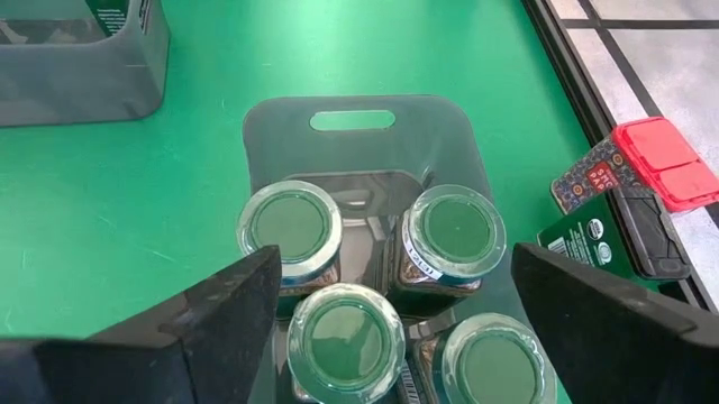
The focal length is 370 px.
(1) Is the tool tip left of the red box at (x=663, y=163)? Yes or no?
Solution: yes
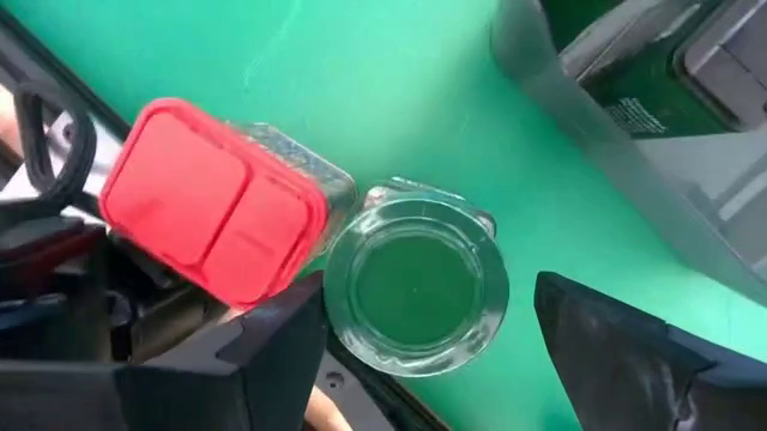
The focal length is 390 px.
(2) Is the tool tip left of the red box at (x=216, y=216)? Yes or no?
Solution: no
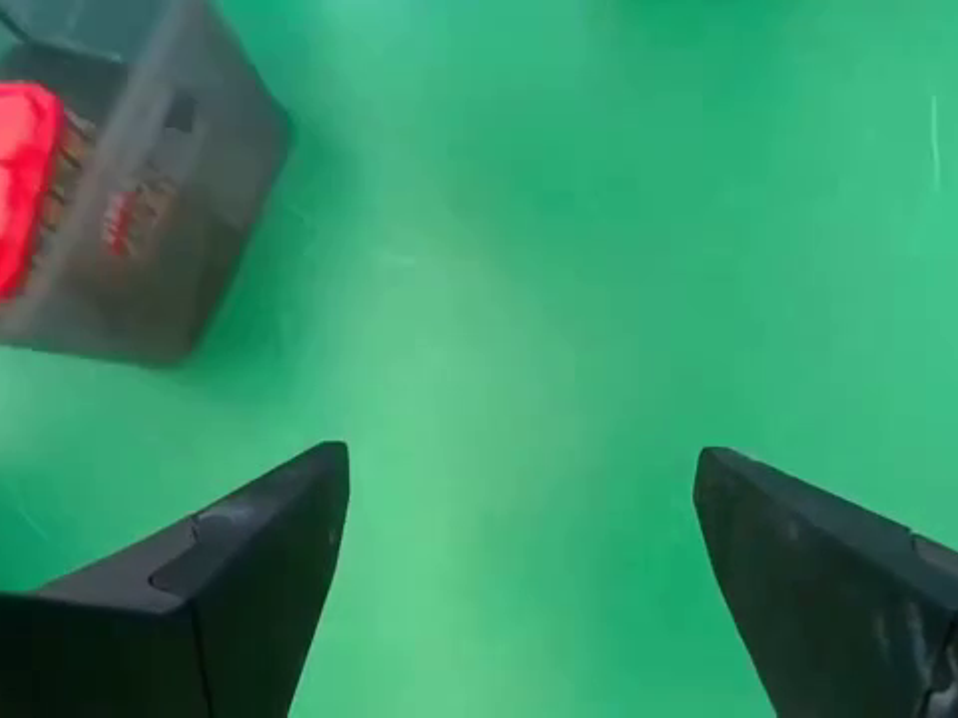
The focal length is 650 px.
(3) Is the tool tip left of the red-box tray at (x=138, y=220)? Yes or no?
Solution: no
